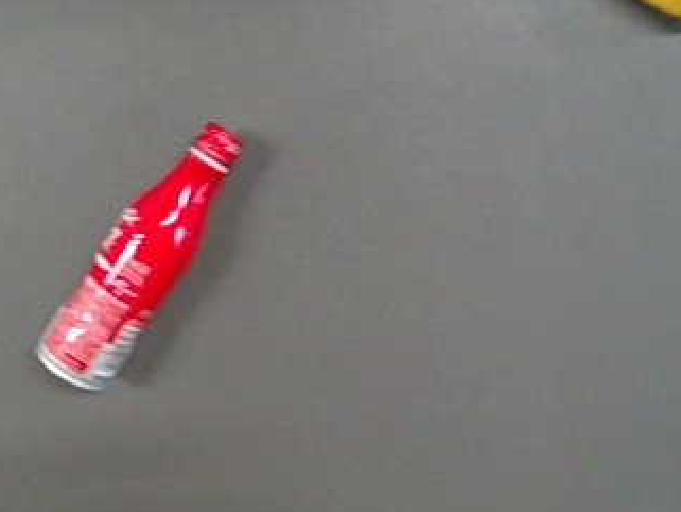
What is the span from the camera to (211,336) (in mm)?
555

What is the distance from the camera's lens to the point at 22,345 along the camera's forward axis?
0.550m

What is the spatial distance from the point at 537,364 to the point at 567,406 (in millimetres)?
37

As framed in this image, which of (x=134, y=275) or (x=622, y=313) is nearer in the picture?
(x=134, y=275)

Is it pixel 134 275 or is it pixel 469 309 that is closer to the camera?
pixel 134 275

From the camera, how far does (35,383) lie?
1.813 ft

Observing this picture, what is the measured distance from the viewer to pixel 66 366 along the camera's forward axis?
505mm

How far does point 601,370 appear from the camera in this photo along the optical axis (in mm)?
567

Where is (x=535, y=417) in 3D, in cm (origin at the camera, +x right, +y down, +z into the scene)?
(13.2, 11.1, 56.8)

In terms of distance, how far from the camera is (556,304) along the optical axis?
562mm

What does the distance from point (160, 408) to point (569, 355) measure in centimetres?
28.2

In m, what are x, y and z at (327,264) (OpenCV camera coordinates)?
(-0.010, 0.006, 0.554)

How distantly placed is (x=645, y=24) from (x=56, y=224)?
0.408 meters

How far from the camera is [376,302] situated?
55.7 cm

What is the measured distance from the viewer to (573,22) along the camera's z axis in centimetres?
54.8

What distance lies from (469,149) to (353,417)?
19.6 centimetres

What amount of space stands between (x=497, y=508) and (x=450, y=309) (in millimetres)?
145

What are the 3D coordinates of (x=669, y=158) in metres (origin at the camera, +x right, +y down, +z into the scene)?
(0.213, -0.063, 0.557)

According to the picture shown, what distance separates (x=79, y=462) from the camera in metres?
0.558

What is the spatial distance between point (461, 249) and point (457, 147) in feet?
0.221
